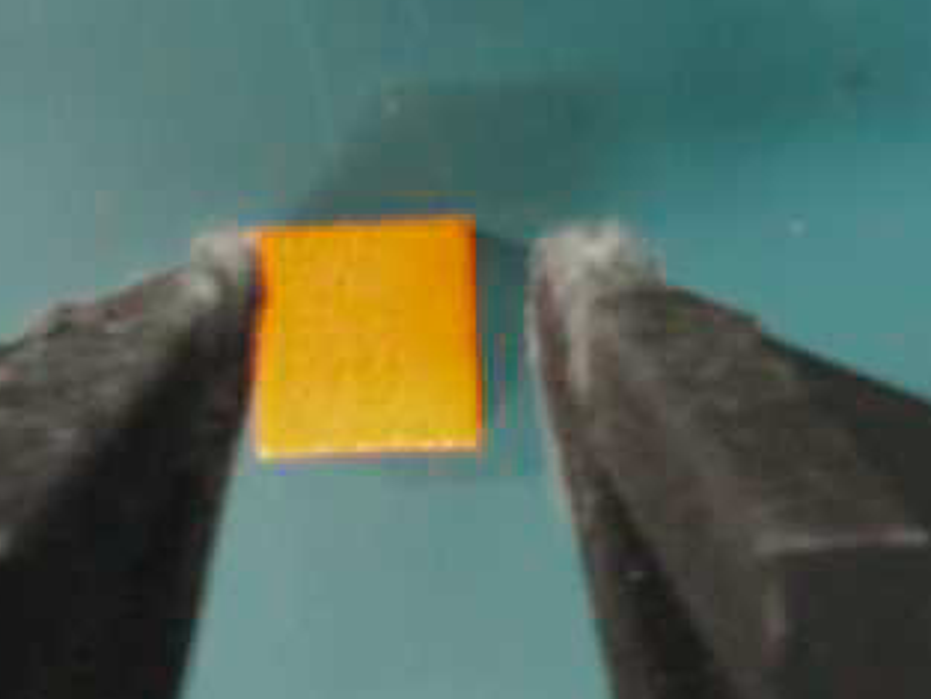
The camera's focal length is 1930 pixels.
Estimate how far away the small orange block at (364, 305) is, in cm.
21.2
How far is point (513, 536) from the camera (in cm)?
23.6
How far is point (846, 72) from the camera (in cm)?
23.9
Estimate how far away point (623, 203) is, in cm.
23.8
